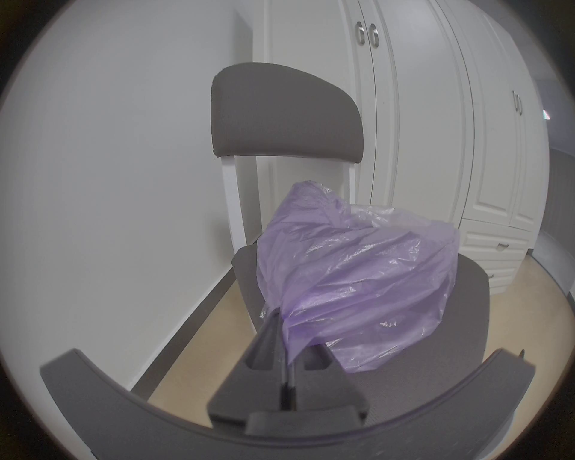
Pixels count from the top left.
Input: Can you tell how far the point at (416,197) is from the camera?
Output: 42.3 cm
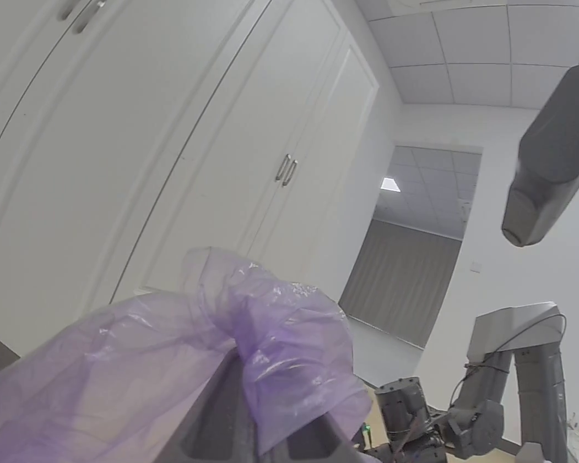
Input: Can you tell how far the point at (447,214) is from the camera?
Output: 513.8 cm
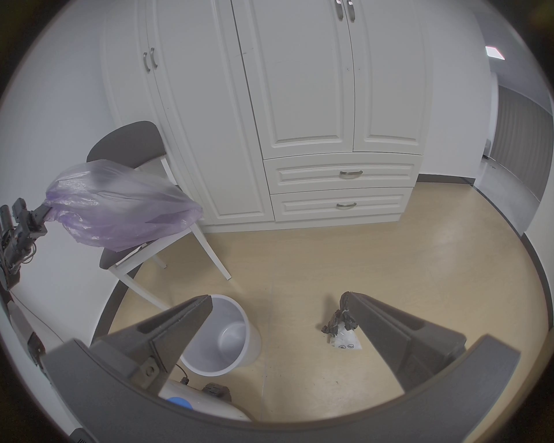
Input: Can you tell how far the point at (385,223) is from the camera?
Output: 81.8 cm
